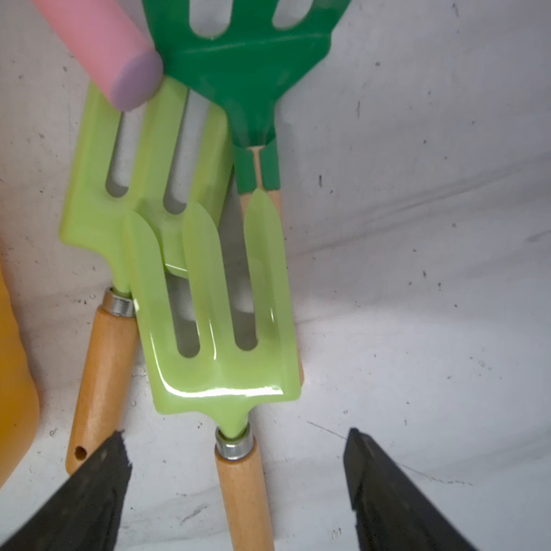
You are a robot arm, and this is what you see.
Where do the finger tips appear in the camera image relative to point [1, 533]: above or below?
In the camera image, the finger tips are above point [1, 533].

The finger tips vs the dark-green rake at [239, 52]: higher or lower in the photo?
The finger tips are lower in the photo.

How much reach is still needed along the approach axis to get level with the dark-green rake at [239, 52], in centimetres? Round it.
The dark-green rake at [239, 52]: 8 cm.

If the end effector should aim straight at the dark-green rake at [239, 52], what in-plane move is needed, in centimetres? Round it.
Just 0 cm to the left and 11 cm up.

